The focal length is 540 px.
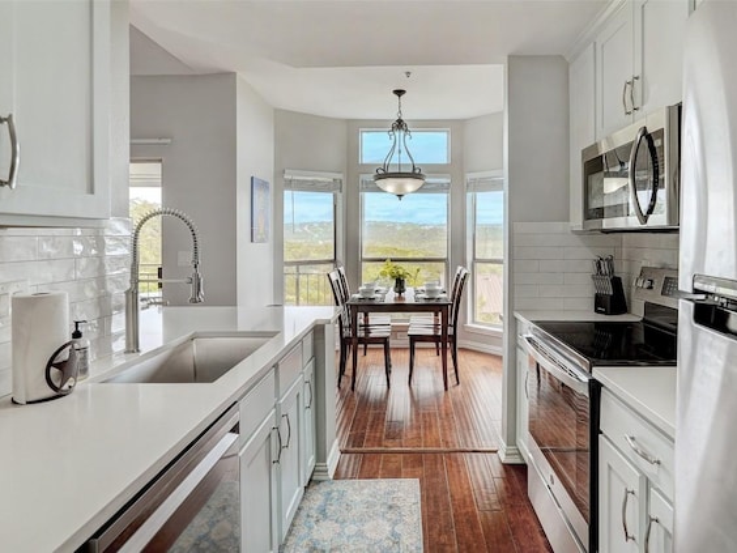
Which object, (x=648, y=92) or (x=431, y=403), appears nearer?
(x=648, y=92)

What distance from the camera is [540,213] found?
10.5ft

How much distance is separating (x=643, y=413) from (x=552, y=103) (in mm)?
2315

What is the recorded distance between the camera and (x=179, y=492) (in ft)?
3.61

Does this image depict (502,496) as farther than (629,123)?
Yes

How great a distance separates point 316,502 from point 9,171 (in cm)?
218

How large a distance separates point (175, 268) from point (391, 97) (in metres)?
2.68

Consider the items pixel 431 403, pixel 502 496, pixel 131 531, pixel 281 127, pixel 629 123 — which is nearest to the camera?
pixel 131 531

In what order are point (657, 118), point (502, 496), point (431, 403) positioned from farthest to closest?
point (431, 403) → point (502, 496) → point (657, 118)

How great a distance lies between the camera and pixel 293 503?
237 cm

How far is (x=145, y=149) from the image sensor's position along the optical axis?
4446 millimetres

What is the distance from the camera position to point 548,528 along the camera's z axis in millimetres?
2286

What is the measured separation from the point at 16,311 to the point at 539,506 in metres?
2.23

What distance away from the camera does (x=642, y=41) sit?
86.1 inches

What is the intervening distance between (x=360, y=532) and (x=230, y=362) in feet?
3.20

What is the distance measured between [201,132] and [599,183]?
3173 millimetres

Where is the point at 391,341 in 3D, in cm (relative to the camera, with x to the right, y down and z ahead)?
(29, 82, 670)

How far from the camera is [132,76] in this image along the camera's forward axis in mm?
4439

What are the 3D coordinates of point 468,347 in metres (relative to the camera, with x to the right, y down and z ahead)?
(1.22, 0.86, 6.49)

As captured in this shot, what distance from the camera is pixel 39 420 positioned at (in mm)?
1229

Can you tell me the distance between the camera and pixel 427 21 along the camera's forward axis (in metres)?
2.73

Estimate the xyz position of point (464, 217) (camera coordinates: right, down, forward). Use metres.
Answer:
(1.17, -0.72, 6.52)
